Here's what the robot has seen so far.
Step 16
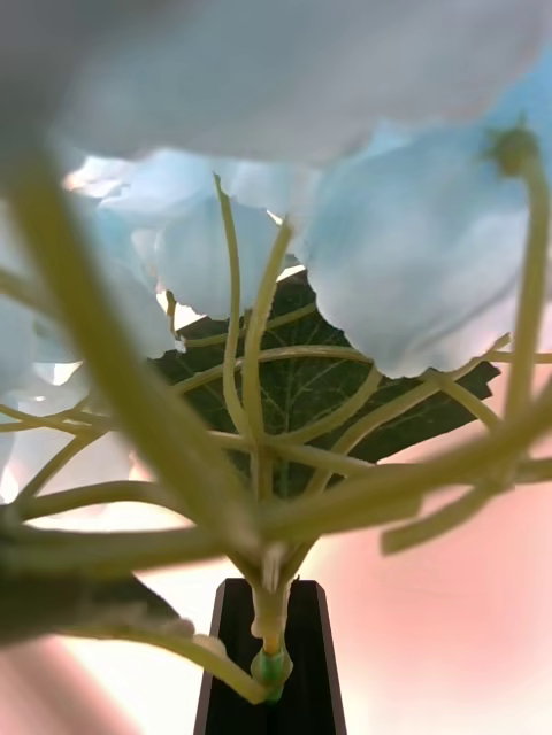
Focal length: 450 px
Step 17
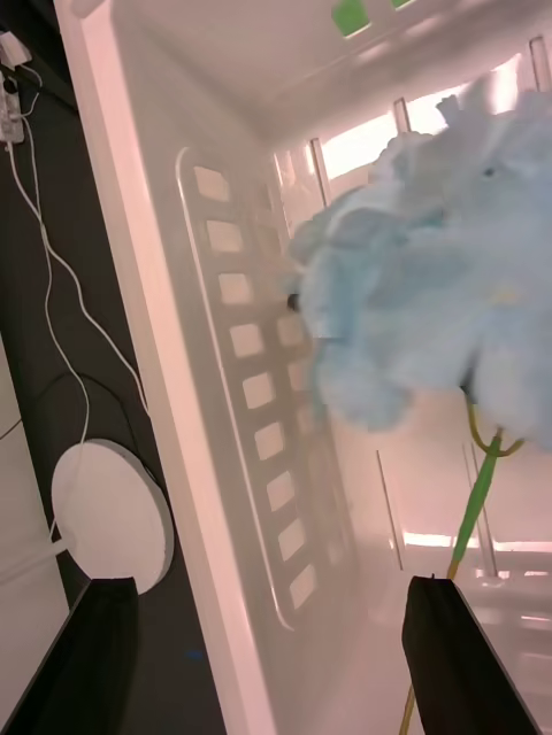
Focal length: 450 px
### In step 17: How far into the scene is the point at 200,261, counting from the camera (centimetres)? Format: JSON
{"answer_cm": 20.2}

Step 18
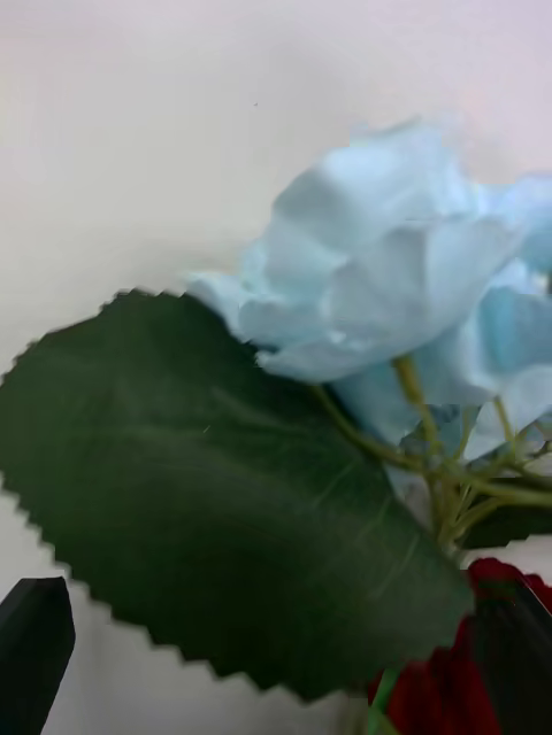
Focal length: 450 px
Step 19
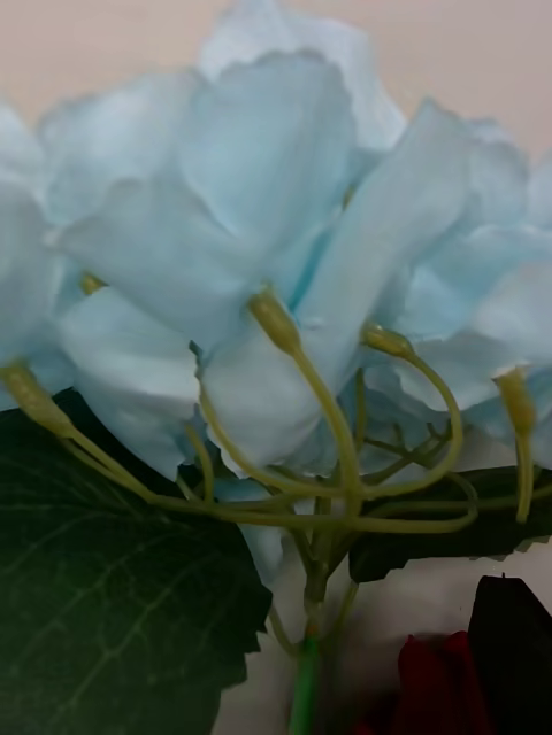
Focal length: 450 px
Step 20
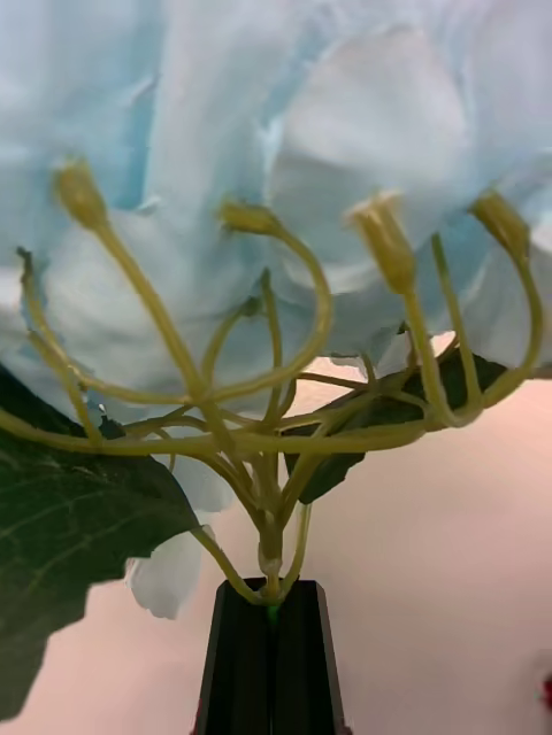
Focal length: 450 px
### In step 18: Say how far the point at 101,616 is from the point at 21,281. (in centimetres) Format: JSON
{"answer_cm": 10.2}

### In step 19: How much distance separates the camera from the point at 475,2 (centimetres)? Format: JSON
{"answer_cm": 15.5}

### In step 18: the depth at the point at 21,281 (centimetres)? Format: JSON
{"answer_cm": 13.1}

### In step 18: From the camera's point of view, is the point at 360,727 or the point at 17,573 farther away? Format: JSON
{"answer": "point at 360,727"}

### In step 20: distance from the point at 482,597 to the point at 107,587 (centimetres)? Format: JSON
{"answer_cm": 24.7}

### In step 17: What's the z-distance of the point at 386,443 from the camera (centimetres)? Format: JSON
{"answer_cm": 25.9}

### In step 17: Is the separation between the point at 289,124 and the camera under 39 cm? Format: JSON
{"answer": true}

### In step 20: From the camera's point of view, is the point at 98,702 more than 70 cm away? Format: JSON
{"answer": false}

